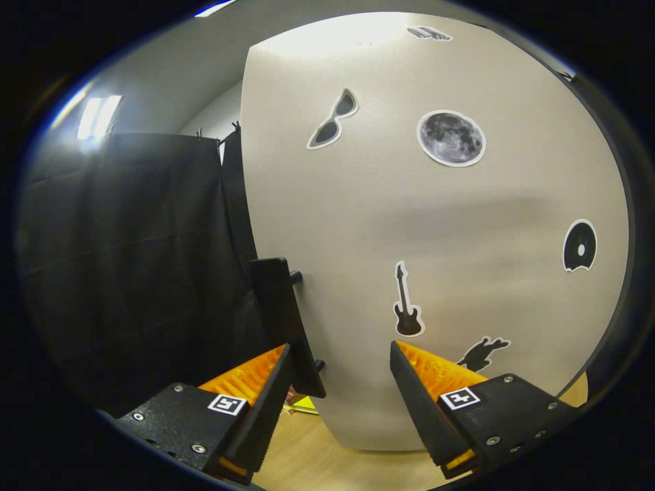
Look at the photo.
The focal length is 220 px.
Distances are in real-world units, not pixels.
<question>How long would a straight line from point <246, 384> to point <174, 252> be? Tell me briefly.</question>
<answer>roughly 950 millimeters</answer>
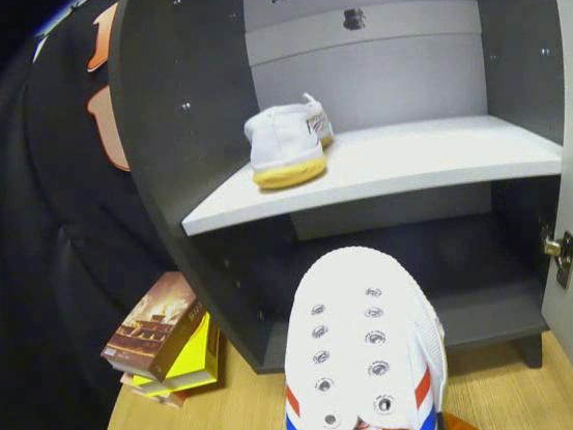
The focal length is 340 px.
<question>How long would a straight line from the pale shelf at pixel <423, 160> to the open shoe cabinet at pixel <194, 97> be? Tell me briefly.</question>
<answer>roughly 248 millimeters</answer>
